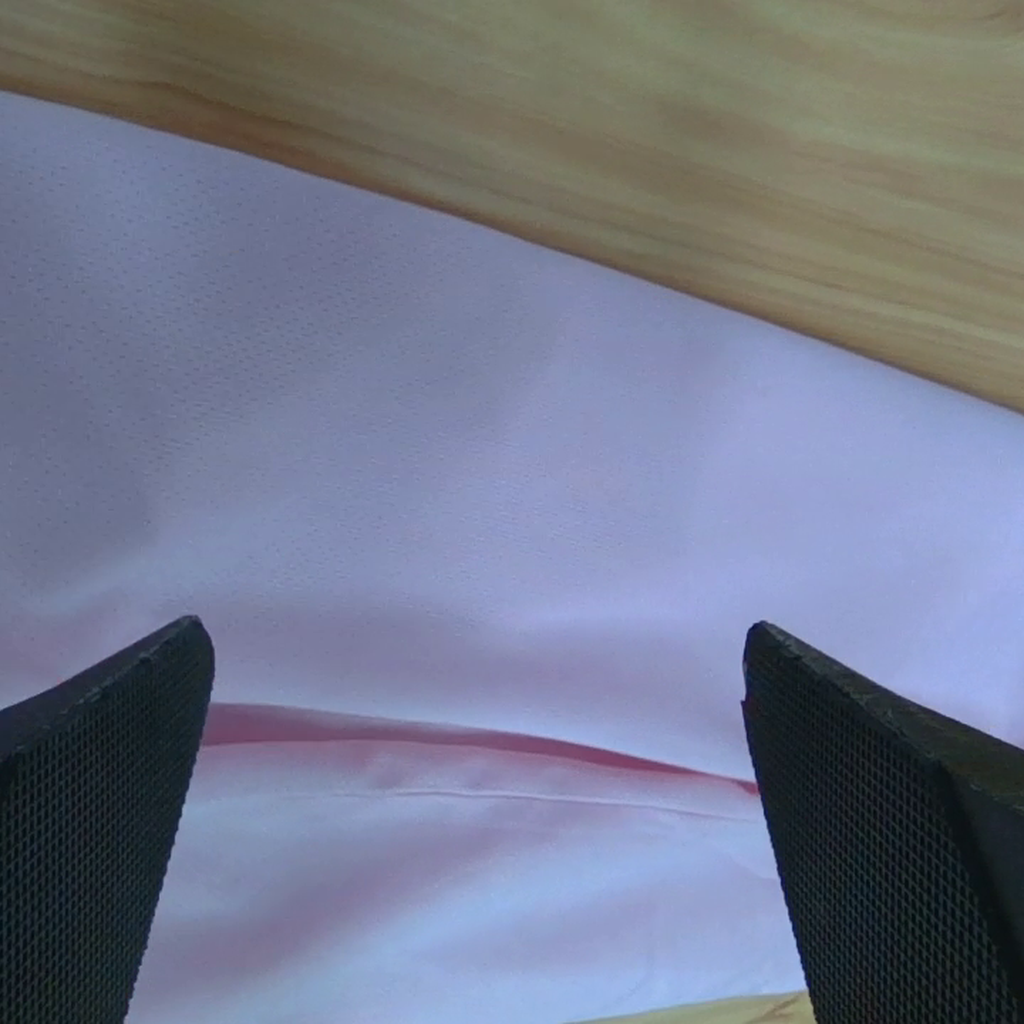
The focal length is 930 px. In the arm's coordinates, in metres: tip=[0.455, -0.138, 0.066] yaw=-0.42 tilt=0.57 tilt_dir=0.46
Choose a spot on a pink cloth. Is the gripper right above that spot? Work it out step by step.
Pink cloth: at (147, 381)
Spot straight below the gripper: (386, 517)
Gap right in the image ≈ -0.042 m
Gap up in the image ≈ 0.033 m
Image right, in the arm's axes = (cos(yaw), sin(yaw)) = (cos(-0.42), sin(-0.42)) = (0.913, -0.408)
Image up, in the arm's axes = (-sin(yaw), cos(yaw)) = (0.408, 0.913)
Move = gap right × image right + gap up × image up = -0.042 × (0.913, -0.408) + 0.033 × (0.408, 0.913) = (-0.025, 0.047) m
New position = tip + move = (0.455, -0.138) + (-0.025, 0.047) = (0.430, -0.091) m
Length of the move = √((-0.025)² + 0.047²) = 0.053 m
Lined up (within 0.02 m)? 0.053 ≥ 0.02, so no
